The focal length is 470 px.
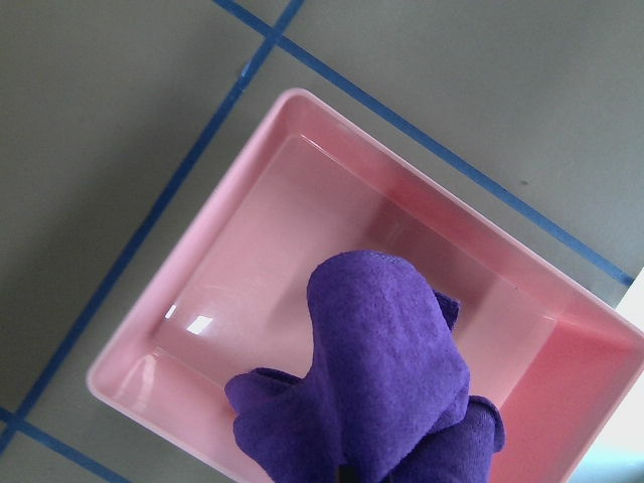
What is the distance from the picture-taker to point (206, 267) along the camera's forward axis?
0.390 metres

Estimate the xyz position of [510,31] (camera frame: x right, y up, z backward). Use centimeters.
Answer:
(16.4, 18.3, -40.7)

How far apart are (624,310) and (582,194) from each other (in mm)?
115

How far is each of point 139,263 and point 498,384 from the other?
1.086 feet

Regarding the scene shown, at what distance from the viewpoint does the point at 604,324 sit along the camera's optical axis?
14.67 inches

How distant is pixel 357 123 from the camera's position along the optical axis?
399mm

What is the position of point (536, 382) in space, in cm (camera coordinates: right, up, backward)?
(18.6, -12.5, -40.6)

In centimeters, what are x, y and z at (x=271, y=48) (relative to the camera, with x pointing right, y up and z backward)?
(-4.4, 16.0, -38.9)

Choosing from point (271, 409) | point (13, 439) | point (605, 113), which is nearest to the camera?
point (271, 409)

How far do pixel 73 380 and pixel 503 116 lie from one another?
0.432 meters

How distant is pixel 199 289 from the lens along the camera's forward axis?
0.390 m

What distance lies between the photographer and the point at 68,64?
0.376 meters

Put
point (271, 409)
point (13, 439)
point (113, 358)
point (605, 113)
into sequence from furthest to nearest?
point (605, 113) → point (13, 439) → point (113, 358) → point (271, 409)

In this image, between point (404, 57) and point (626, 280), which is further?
point (626, 280)

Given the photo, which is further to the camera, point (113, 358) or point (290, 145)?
point (290, 145)

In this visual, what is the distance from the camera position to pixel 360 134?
0.296m

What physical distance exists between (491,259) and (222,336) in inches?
9.44

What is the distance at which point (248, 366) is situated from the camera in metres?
0.396

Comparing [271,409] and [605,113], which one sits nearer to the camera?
[271,409]

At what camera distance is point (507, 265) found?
0.397 meters

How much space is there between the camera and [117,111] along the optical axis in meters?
0.381

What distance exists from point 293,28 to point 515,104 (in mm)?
204

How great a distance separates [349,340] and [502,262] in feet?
0.799
